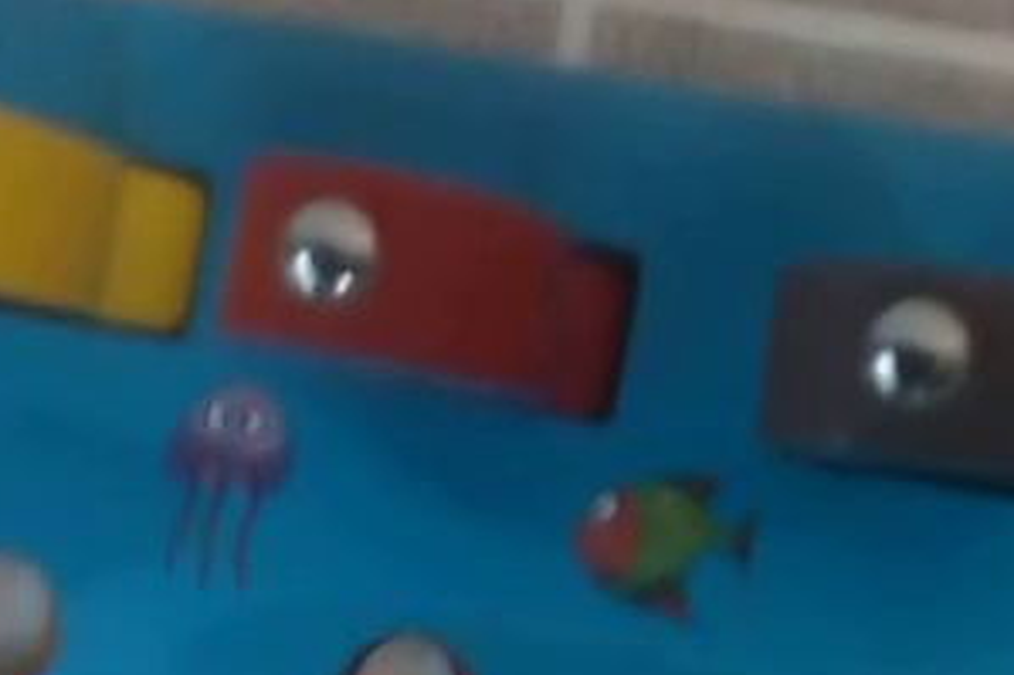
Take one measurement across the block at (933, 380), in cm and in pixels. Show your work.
Real span ≈ 1.4 cm
Opposite edges: (918, 476), (951, 268)
Span in pixels = √((951 - 918)² + (476 - 268)²) = 211 px
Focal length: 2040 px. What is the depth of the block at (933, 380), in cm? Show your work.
Depth = focal length × real span / span in pixels = 2040 × 1.4 / 211 = 13.5 cm
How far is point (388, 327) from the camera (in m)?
0.139
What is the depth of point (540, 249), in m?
0.147
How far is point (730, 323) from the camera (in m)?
0.171
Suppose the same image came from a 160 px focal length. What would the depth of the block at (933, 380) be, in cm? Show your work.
Depth = focal length × real span / span in pixels = 160 × 1.4 / 211 = 1.1 cm
